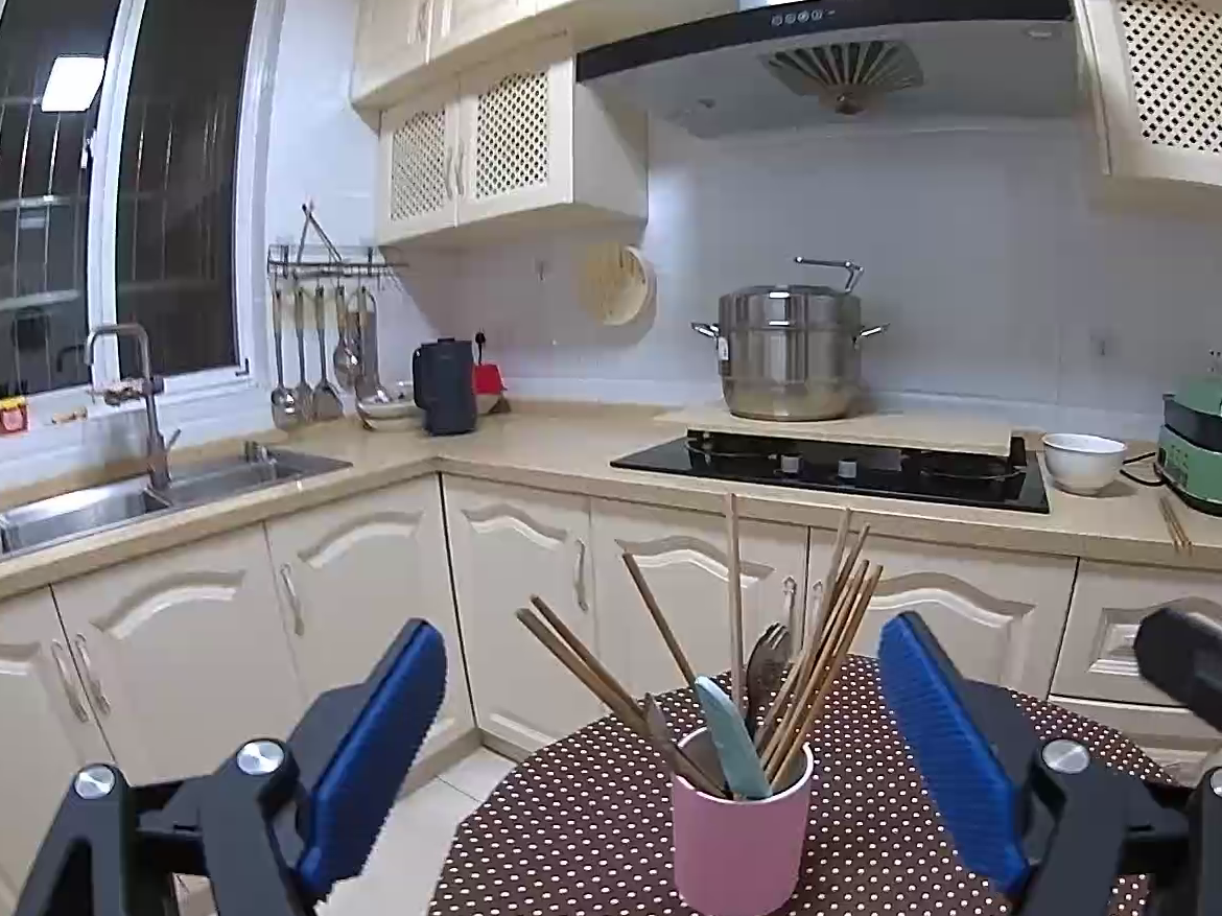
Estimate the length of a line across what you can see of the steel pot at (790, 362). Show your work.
True size ≈ 27.8 cm
Edge pixels: (721, 379), (861, 318)
Size in pixels = √((861 − 721)² + (379 − 318)²) = 153 px
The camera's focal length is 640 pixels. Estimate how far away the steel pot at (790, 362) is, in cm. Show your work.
Distance = focal length × true size ÷ size in pixels = 640 × 27.8 ÷ 153 = 116.3 cm
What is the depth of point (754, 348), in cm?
111.0
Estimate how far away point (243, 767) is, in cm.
7.2
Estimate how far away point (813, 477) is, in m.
1.007
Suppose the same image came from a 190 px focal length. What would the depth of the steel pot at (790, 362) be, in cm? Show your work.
Distance = focal length × true size ÷ size in pixels = 190 × 27.8 ÷ 153 = 34.5 cm
